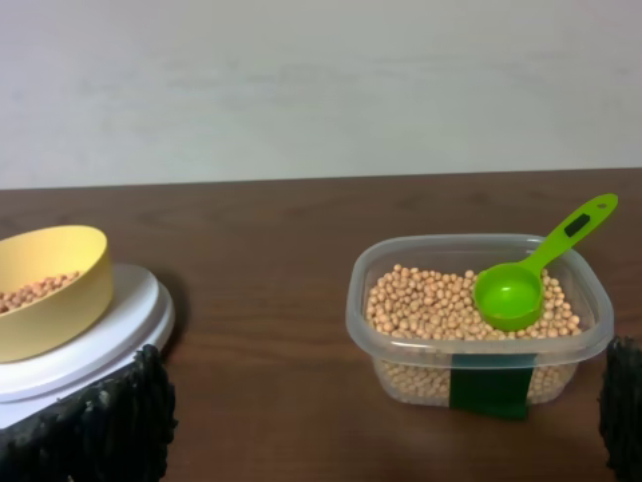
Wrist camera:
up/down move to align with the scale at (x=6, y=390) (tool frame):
down 13.0cm
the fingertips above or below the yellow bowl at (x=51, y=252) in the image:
below
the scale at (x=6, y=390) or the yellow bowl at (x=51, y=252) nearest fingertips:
the scale
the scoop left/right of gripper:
right
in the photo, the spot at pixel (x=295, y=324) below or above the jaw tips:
above
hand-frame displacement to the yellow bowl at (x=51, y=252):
left 26.8cm, down 8.4cm, forward 24.0cm
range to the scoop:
28.9cm
